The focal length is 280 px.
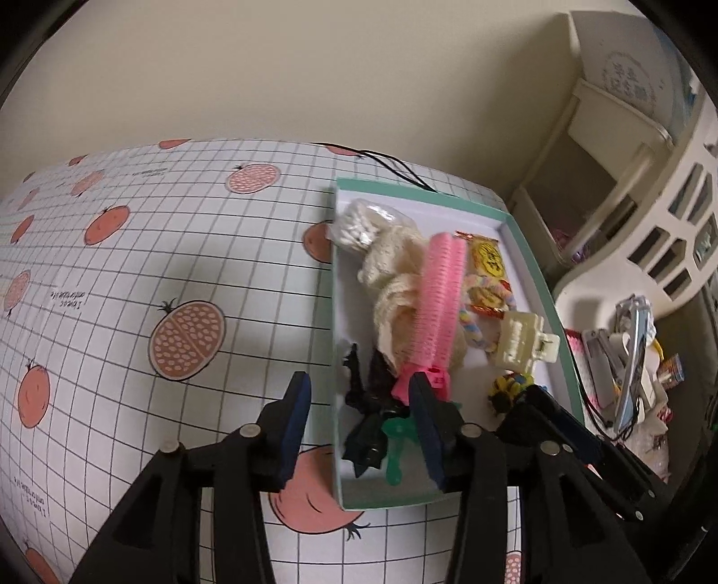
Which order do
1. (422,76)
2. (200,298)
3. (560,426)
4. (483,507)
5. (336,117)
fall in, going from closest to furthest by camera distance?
1. (483,507)
2. (560,426)
3. (200,298)
4. (422,76)
5. (336,117)

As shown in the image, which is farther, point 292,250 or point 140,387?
point 292,250

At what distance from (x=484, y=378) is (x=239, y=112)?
528 mm

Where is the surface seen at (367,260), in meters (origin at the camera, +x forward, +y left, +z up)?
(0.193, -0.007, 0.034)

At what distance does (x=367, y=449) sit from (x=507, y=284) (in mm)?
202

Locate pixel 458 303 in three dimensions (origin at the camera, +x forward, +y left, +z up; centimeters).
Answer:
(16.0, -6.1, 0.3)

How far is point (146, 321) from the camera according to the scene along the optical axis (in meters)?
0.18

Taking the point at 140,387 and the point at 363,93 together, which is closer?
the point at 140,387

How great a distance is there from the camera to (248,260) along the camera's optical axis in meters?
0.23

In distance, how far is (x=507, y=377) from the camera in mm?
191

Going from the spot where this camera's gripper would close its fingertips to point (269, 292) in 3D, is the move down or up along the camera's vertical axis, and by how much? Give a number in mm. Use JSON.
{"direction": "up", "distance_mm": 48}

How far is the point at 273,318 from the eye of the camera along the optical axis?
20.7cm

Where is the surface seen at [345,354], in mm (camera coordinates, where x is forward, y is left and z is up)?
(200, 9, -33)

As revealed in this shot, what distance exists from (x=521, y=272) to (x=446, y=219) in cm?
11.3

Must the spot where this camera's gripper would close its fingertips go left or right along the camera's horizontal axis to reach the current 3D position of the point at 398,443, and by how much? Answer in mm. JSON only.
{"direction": "right", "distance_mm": 25}

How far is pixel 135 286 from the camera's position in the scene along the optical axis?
0.19m

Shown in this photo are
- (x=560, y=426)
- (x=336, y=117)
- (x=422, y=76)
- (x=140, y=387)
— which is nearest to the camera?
(x=560, y=426)

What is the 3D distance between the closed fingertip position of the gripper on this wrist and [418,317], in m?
0.06

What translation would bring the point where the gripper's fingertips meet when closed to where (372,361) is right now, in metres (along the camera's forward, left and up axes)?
(0.056, -0.010, -0.001)

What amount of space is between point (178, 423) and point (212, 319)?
0.09m

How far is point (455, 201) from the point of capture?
0.30m

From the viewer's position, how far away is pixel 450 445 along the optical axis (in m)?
0.07

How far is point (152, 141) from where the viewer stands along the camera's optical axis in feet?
1.02

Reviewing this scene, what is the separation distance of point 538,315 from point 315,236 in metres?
0.25

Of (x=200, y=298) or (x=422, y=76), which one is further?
(x=422, y=76)

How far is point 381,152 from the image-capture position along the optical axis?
43.5 centimetres

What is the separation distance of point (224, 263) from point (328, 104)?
33.2 centimetres
